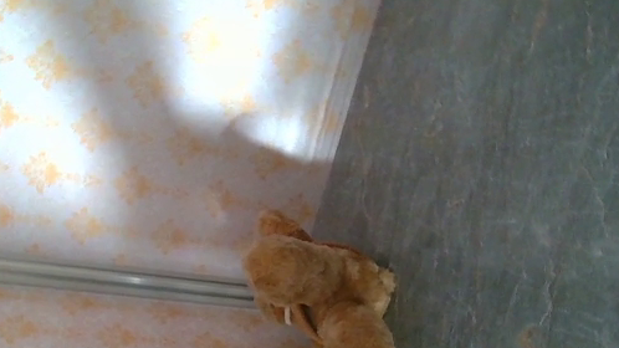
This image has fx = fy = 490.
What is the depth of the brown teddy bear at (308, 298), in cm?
43.0
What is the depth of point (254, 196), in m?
0.739
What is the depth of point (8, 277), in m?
0.691
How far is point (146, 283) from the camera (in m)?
0.739
